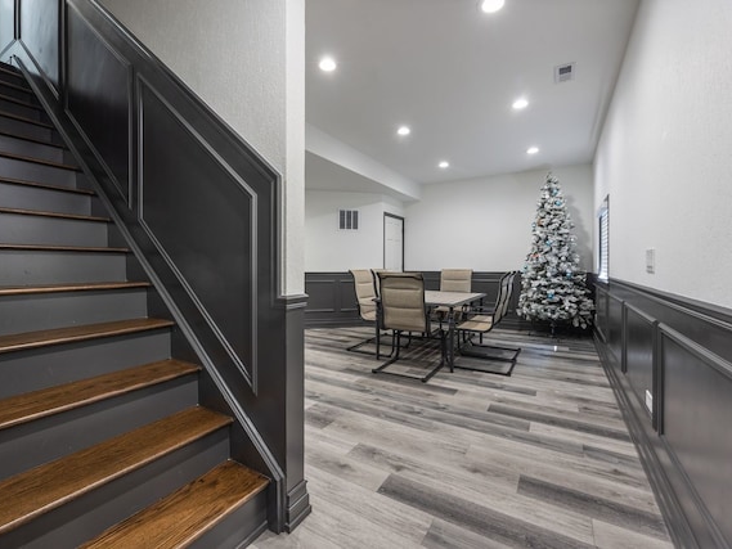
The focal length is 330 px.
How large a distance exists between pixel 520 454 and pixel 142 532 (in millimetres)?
1871

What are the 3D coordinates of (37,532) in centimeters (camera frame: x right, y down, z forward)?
(-91, 72, 91)

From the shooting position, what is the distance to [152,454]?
1.18m

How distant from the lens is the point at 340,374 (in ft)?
11.1

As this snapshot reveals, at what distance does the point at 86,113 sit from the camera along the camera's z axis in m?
2.32

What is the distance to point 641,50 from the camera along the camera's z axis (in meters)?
2.24

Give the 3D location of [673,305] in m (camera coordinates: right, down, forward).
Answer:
(1.31, 0.13, 1.45)

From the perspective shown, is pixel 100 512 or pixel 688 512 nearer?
pixel 100 512

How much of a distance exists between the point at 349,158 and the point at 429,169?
1.81 meters

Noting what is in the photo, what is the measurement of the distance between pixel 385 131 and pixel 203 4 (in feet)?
9.89

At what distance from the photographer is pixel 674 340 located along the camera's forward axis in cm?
142

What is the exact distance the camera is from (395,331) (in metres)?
3.87

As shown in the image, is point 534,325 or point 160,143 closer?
point 160,143

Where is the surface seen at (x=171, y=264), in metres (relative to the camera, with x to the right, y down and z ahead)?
(-1.04, -0.05, 1.78)

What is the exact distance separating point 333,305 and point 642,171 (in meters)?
4.88

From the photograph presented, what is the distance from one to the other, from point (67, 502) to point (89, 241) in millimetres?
1509

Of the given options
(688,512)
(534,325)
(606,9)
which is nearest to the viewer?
(688,512)

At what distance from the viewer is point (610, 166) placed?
364cm

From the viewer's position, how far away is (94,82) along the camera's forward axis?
227 cm

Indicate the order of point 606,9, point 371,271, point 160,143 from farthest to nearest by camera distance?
point 371,271
point 606,9
point 160,143

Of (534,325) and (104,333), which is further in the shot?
(534,325)

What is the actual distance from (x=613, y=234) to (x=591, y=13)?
6.93 ft

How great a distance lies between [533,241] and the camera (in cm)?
570
